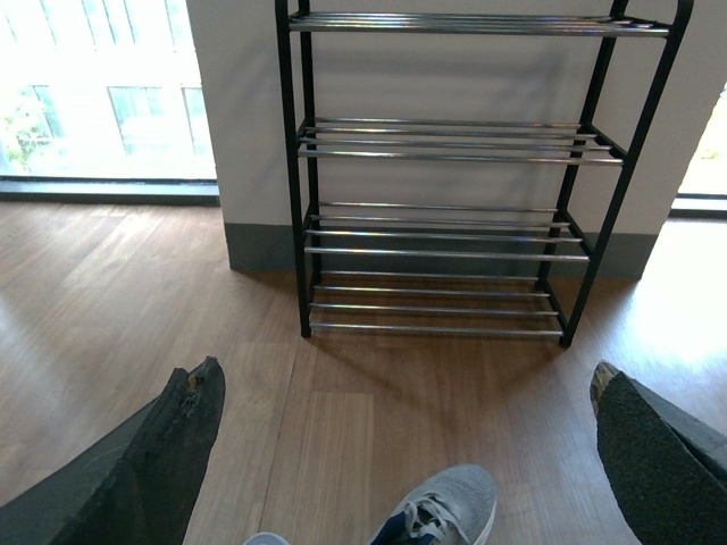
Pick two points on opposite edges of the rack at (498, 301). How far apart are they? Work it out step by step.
Actual span ≈ 49.0 cm
Edge pixels: (289, 173), (633, 173)
Span in pixels = 633 - 289 = 344 px
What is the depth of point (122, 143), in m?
1.57
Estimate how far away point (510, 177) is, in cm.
94.0
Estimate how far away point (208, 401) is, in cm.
8.9
